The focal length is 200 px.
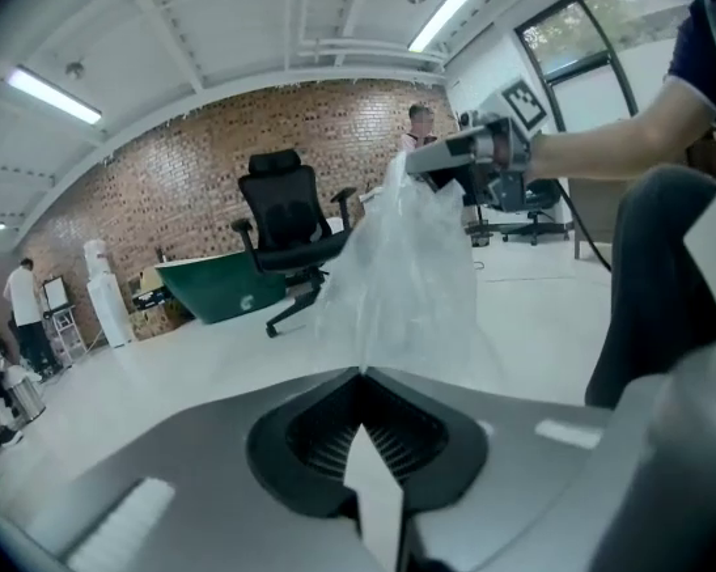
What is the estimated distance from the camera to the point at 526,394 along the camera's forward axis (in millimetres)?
373

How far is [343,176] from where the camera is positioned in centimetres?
214.5

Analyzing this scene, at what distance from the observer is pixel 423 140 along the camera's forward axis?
164.1cm

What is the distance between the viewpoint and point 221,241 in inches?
76.89

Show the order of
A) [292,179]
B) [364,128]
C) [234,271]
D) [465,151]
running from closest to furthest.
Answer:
[465,151] < [292,179] < [234,271] < [364,128]

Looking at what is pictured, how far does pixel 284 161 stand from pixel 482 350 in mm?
1539

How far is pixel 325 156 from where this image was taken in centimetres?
203.5

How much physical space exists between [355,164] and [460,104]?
77.27 inches

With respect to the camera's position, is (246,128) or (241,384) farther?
(246,128)

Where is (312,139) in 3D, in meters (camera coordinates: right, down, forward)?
(-0.546, -1.707, 1.947)

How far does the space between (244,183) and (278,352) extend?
1.064m

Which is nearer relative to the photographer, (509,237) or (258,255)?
(258,255)

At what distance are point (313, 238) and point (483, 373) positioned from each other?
1.208m

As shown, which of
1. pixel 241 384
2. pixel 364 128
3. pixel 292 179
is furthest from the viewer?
pixel 364 128

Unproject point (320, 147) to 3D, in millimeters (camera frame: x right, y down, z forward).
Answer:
(-453, -1619, 1993)

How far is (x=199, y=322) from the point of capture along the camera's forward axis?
170.5 cm

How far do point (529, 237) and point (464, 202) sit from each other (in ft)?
7.780

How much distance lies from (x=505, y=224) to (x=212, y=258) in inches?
134.03

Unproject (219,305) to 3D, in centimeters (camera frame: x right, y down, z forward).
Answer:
(-121.3, 18.2, 153.9)

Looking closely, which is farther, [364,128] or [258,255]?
[364,128]

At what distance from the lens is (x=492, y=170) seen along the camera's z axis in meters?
0.188

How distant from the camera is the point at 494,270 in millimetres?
1200

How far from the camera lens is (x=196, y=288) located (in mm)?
1415
